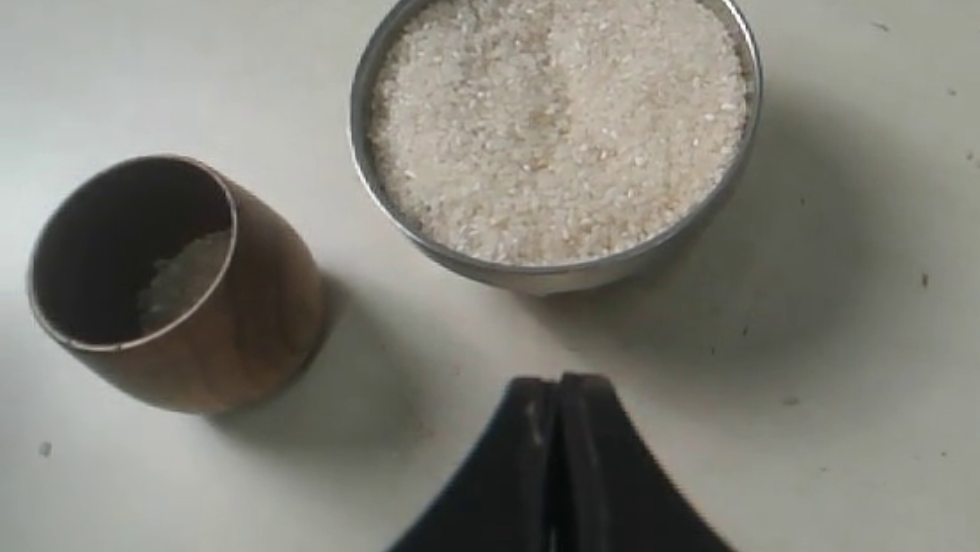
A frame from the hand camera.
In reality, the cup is 9.0 centimeters wide.
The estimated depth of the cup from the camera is 26.8 centimeters.
